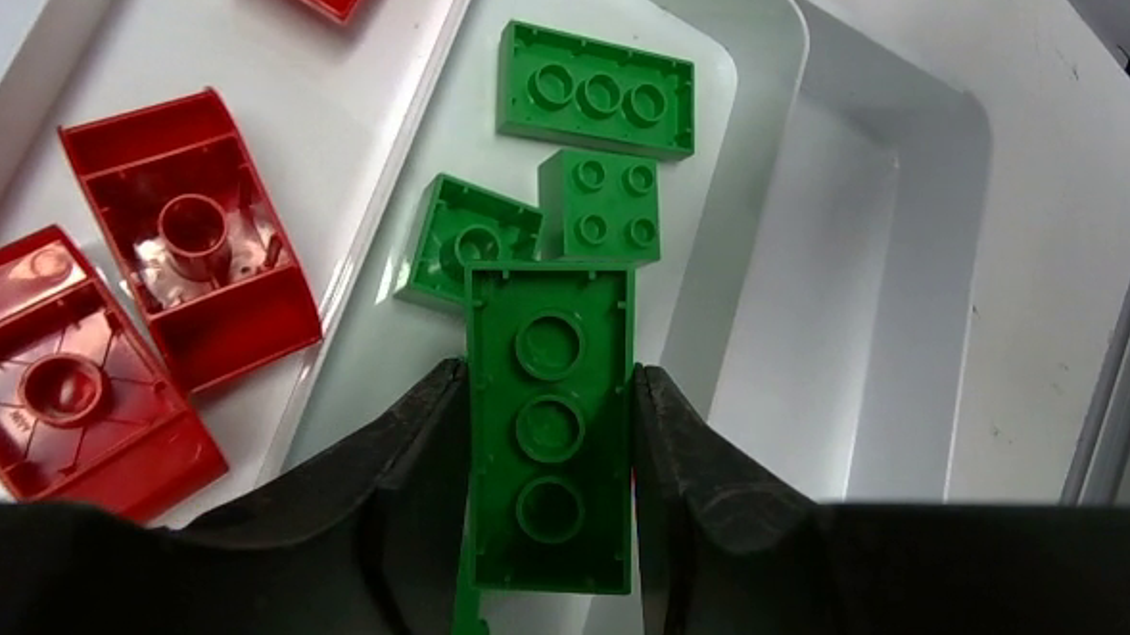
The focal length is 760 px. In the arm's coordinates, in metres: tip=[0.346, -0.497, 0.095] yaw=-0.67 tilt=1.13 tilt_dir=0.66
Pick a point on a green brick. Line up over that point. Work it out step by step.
Green brick: at (549, 384)
Where the gripper would land: (553, 381)
Error right in the picture ≈ -0.003 m
Error up in the picture ≈ -0.001 m
Picture right, in the arm's axes = (cos(yaw), sin(yaw)) = (cos(-0.67), sin(-0.67)) = (0.784, -0.621)
Picture up, in the arm's axes = (-sin(yaw), cos(yaw)) = (0.621, 0.784)
Move = error right × picture right + error up × picture up = -0.003 × (0.784, -0.621) + (-0.001) × (0.621, 0.784) = (-0.003, 0.001) m
Goal = tip + move = (0.346, -0.497) + (-0.003, 0.001) = (0.343, -0.496) m
Distance to move = √((-0.003)² + 0.001²) = 0.003 m
Lined up before moving (within 0.02 m)? 0.003 < 0.02, so yes
